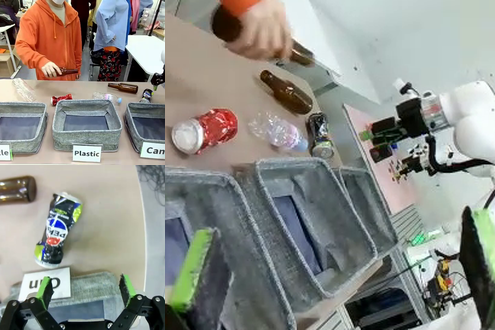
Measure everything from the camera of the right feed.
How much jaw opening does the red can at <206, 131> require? 4.7 centimetres
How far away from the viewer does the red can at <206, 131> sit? 60.5 centimetres
